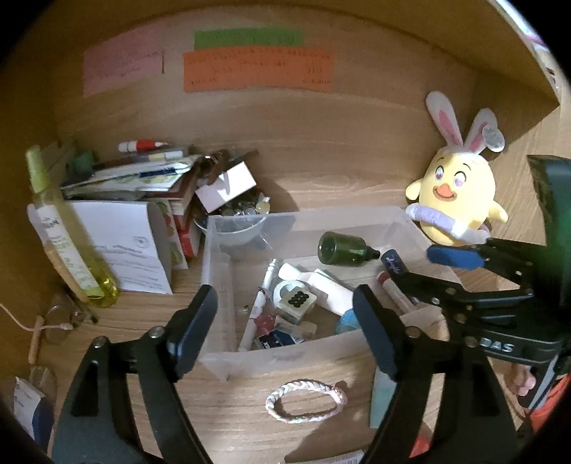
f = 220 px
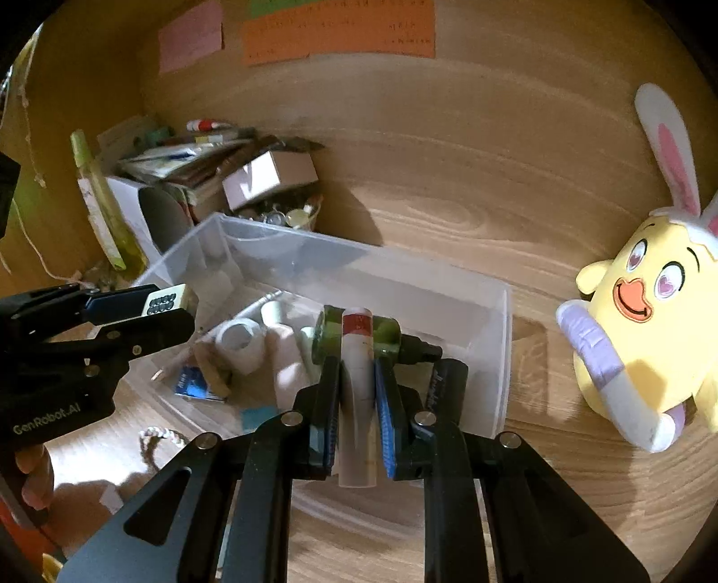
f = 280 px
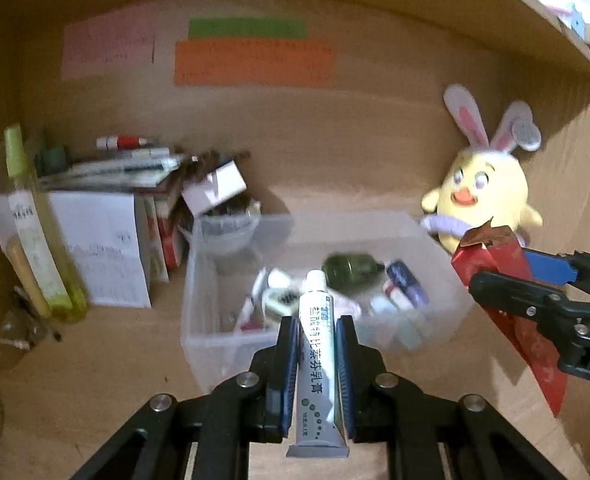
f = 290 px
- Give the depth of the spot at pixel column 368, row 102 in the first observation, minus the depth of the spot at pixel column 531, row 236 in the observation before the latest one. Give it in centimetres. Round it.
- 6 cm.
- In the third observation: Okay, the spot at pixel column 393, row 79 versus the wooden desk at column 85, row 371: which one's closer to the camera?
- The wooden desk at column 85, row 371.
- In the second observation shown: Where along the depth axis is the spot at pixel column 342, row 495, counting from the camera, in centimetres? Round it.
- 14 cm.
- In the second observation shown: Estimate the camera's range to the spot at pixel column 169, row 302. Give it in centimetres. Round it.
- 13 cm.
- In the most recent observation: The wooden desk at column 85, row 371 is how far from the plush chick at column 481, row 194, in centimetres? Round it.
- 52 cm.
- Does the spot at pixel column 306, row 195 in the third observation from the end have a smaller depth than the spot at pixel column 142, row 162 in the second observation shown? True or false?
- False.
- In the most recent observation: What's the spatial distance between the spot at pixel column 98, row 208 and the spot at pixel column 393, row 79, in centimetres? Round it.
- 40 cm.
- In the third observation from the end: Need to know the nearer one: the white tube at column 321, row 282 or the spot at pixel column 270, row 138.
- The white tube at column 321, row 282.
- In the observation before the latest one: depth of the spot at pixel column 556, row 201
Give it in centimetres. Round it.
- 19 cm.
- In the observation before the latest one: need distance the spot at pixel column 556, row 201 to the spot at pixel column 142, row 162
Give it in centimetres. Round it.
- 43 cm.
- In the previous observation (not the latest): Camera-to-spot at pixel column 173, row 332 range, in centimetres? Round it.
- 12 cm.
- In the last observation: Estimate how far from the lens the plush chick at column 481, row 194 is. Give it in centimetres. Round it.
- 33 cm.
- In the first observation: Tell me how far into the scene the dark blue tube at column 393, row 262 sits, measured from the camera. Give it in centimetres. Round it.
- 27 cm.
